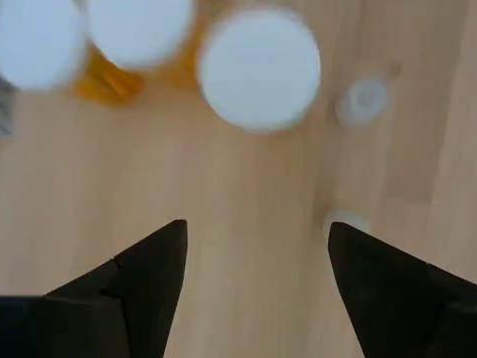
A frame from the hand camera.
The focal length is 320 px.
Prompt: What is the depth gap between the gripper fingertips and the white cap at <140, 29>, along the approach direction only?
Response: roughly 48 mm

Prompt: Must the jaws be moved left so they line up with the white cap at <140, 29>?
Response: yes

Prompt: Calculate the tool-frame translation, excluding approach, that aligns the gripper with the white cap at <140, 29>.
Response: 47 mm to the left and 69 mm up

